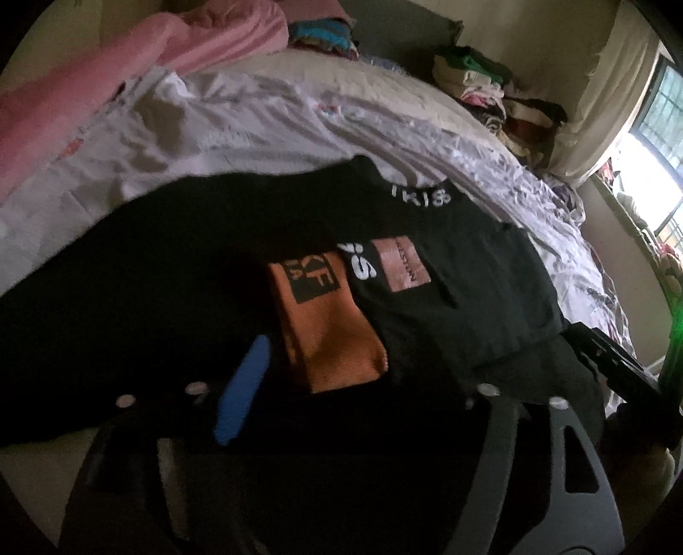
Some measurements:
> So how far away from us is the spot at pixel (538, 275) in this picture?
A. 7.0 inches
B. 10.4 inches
B. 10.4 inches
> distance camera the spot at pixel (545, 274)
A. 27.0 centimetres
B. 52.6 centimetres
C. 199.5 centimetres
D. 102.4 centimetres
A. 27.0 centimetres
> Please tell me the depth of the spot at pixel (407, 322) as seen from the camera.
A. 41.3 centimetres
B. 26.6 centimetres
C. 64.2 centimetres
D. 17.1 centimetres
D. 17.1 centimetres
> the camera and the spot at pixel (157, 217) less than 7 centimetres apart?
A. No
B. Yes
A. No
